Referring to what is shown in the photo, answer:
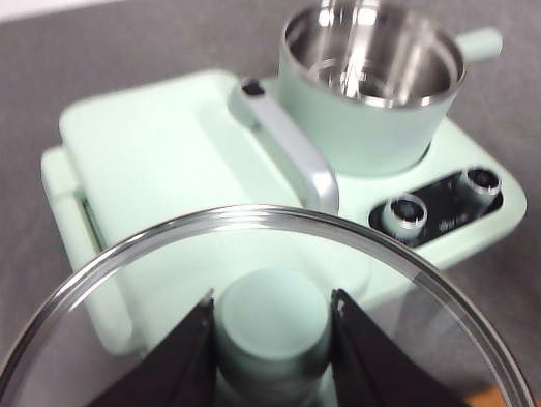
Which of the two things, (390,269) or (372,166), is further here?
(372,166)

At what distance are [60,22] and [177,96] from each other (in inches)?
12.52

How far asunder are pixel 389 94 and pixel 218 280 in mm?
334

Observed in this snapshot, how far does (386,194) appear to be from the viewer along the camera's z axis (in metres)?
0.405

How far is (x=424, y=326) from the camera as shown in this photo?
17.4 centimetres

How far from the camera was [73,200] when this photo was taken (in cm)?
35.4

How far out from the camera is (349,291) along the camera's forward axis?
0.187 m

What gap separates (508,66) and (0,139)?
635mm

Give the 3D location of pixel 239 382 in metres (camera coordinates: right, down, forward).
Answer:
(-0.007, 0.041, 0.108)

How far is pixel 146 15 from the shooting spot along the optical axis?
25.58 inches

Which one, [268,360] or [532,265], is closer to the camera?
[268,360]

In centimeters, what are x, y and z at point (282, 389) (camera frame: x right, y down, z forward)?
(0.3, 4.2, 10.6)

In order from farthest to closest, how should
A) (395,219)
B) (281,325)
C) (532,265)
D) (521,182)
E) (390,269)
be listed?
(521,182)
(532,265)
(395,219)
(390,269)
(281,325)

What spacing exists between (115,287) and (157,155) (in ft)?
0.689

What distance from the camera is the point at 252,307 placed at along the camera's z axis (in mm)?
113

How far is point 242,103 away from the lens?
1.234ft

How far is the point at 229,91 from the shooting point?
1.410ft

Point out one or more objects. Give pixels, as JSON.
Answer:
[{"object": "empty steamer", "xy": [371, 92]}]
